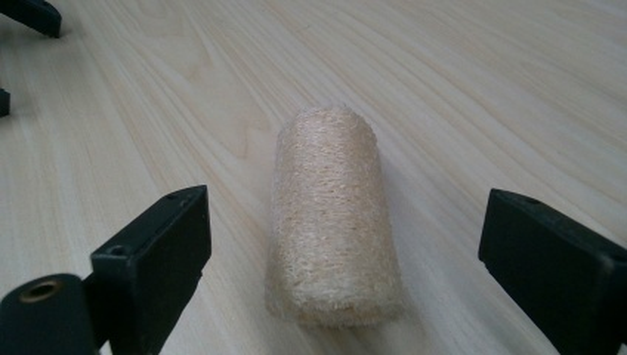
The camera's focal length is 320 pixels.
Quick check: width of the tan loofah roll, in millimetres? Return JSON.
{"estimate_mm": 42}
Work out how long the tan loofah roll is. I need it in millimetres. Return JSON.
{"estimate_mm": 82}
